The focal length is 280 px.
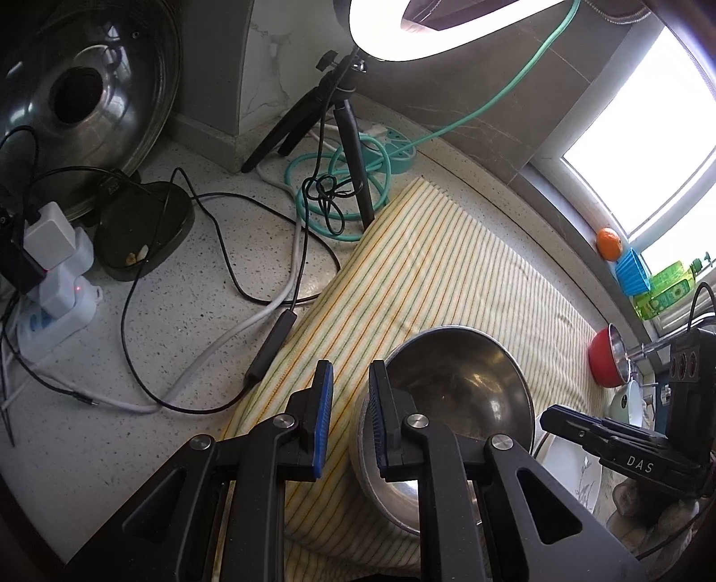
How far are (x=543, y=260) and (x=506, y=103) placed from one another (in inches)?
11.99

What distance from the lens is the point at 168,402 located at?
0.182m

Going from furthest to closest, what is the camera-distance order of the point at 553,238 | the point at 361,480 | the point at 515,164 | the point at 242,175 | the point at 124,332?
1. the point at 553,238
2. the point at 515,164
3. the point at 242,175
4. the point at 124,332
5. the point at 361,480

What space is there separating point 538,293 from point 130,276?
0.514 meters

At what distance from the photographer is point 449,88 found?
1.141 ft

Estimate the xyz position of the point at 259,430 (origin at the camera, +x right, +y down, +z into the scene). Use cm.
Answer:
(-2.8, 4.0, 7.2)

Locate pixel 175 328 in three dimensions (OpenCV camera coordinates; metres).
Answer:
(-0.163, 0.028, 0.213)

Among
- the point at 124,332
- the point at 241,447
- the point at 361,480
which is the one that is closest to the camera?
the point at 241,447

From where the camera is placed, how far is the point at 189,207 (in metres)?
0.254

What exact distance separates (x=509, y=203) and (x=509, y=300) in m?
0.247

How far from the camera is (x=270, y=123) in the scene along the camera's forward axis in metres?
0.309

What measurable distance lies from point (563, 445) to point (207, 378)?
38.2cm

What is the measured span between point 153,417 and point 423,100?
58.5 centimetres

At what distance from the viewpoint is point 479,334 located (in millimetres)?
181

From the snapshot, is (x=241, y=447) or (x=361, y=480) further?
(x=361, y=480)

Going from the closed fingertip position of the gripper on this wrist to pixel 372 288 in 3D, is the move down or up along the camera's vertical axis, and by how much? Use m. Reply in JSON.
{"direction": "up", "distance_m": 0.043}

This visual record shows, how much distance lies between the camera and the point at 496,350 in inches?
7.22

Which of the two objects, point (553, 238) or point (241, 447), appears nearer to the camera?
point (241, 447)

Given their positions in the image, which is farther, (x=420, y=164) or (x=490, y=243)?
(x=420, y=164)

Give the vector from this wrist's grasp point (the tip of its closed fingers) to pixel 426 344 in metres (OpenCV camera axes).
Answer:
(0.049, -0.003, 0.047)

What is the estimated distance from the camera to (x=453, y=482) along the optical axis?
5.1 cm

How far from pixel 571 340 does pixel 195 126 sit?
0.629 m

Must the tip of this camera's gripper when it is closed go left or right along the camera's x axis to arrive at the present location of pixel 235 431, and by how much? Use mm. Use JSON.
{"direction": "left", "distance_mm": 85}

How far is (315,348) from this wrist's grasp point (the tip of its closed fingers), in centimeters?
8.8

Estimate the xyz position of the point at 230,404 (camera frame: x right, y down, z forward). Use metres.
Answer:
(-0.098, 0.085, 0.193)

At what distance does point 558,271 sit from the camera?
454 millimetres

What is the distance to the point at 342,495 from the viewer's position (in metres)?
0.170
